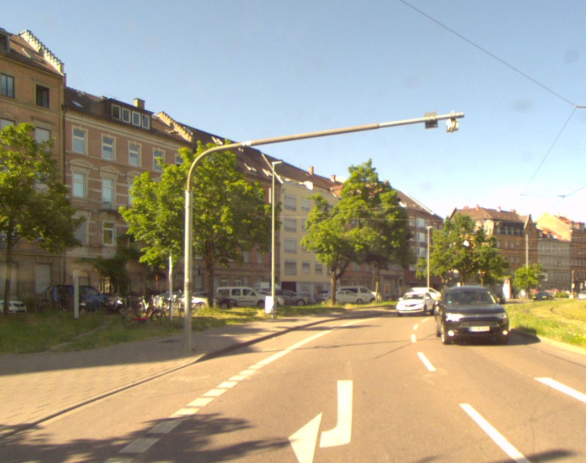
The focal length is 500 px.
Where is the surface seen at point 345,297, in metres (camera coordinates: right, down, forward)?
(5.56, 6.98, 51.06)

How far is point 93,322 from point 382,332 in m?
13.5

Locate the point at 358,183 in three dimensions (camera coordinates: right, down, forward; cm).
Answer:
(562, -388, 4293)

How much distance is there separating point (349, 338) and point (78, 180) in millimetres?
32157

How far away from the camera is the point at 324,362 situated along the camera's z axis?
11.7 meters

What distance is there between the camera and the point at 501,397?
745 cm

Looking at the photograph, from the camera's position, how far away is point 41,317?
2462cm

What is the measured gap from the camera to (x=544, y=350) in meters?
12.7

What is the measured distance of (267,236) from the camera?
103 feet

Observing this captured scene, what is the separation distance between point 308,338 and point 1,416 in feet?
41.2

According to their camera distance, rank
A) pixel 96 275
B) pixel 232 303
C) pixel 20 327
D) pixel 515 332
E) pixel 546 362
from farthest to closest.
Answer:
1. pixel 96 275
2. pixel 232 303
3. pixel 20 327
4. pixel 515 332
5. pixel 546 362

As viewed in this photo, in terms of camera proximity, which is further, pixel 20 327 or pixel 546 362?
pixel 20 327

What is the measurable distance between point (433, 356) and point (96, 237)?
120ft

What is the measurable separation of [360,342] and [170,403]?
31.9 feet

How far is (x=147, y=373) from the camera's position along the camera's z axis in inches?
419

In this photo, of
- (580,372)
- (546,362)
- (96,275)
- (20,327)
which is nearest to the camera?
(580,372)

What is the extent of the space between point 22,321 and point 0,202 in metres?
5.28

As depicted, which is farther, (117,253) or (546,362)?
(117,253)

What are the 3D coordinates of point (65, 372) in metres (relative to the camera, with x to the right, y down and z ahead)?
(-4.67, 2.92, 10.29)

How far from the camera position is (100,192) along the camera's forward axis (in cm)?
4375

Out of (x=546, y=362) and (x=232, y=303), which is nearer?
(x=546, y=362)

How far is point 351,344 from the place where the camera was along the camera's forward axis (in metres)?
16.0

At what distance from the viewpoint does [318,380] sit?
9428mm
